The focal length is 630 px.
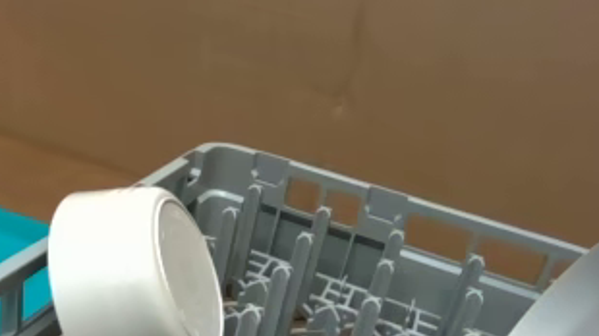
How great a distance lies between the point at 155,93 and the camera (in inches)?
26.03

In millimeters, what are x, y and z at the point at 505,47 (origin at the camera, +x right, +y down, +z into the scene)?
(166, -99, 568)

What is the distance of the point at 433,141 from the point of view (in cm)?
60.1

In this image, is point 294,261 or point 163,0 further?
point 163,0

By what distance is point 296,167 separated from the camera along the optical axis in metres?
0.513

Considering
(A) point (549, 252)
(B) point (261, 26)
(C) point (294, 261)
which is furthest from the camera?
(B) point (261, 26)

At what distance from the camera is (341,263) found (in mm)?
520

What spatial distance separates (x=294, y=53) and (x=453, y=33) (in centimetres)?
13.9

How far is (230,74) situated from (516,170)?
0.276 meters

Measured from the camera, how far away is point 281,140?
638 millimetres

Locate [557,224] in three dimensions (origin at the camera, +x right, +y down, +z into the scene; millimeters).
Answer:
(220, 51, 591)

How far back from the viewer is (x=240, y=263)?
1.596ft

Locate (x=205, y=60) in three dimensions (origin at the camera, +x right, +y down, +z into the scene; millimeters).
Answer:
(-96, -108, 638)

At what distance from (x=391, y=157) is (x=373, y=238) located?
12.7cm

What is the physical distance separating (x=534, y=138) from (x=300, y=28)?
225mm

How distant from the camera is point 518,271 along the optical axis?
1.879ft

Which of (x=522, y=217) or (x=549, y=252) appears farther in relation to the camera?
(x=522, y=217)

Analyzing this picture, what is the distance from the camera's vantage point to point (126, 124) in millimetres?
679

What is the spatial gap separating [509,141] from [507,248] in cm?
9.8

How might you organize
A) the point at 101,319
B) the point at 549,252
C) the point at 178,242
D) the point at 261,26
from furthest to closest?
1. the point at 261,26
2. the point at 549,252
3. the point at 178,242
4. the point at 101,319

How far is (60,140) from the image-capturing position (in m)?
0.707

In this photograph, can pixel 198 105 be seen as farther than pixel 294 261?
Yes

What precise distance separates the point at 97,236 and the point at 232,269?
0.217 meters
